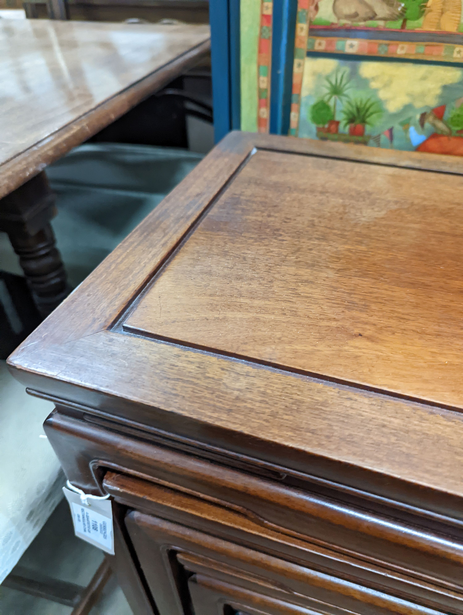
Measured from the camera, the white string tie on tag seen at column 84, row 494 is 16 inches away.
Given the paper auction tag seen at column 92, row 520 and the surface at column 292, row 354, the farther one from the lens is the paper auction tag seen at column 92, row 520.
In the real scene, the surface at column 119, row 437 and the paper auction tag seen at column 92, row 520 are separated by 4 inches, point to point.
